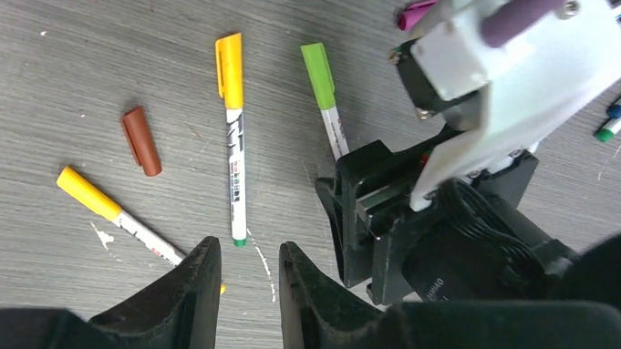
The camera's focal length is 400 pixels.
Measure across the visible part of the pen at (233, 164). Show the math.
Actual size ≈ 13.8 cm
Edge pixels: (228, 37), (237, 246)
Size in pixels = √((237 - 228)² + (246 - 37)²) = 209 px
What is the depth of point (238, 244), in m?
0.28
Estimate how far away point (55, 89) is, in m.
0.22
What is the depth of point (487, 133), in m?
0.12
